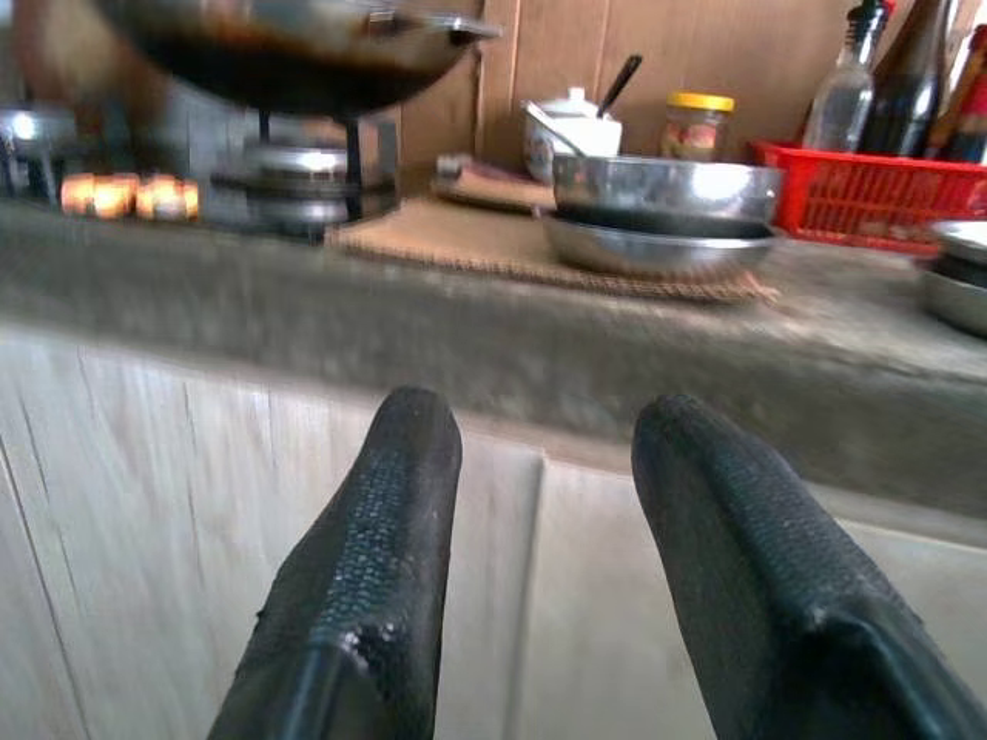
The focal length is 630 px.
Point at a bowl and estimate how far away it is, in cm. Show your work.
Position in the image: (597, 188)
Edge pixels: (553, 187), (776, 204)
Size in pixels = √((776 - 553)² + (204 - 187)²) = 224 px
Actual size ≈ 14.6 cm
Depth = focal length · actual size / size in pixels = 630 · 14.6 / 224 = 41.1 cm
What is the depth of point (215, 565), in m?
0.52
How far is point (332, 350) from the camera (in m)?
0.41
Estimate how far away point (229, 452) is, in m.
0.47
